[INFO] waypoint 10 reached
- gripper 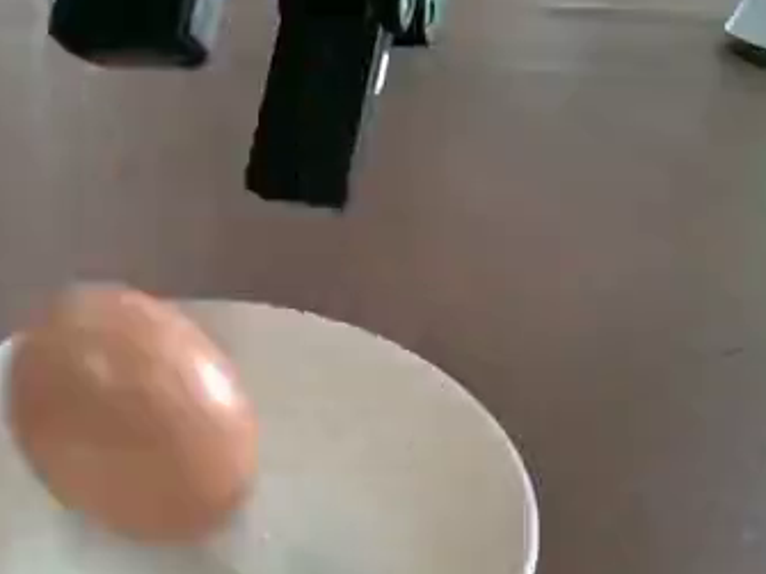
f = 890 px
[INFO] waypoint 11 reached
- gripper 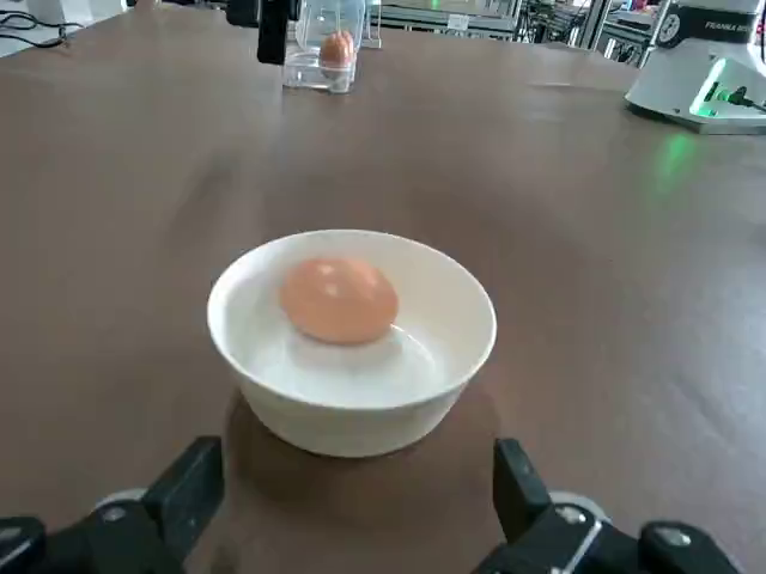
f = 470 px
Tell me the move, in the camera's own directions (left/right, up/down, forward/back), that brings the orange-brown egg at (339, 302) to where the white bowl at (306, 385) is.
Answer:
left by 1.4 cm, down by 3.6 cm and back by 0.5 cm
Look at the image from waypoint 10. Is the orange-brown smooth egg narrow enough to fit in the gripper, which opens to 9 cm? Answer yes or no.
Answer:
yes
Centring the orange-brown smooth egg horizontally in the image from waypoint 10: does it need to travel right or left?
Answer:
right
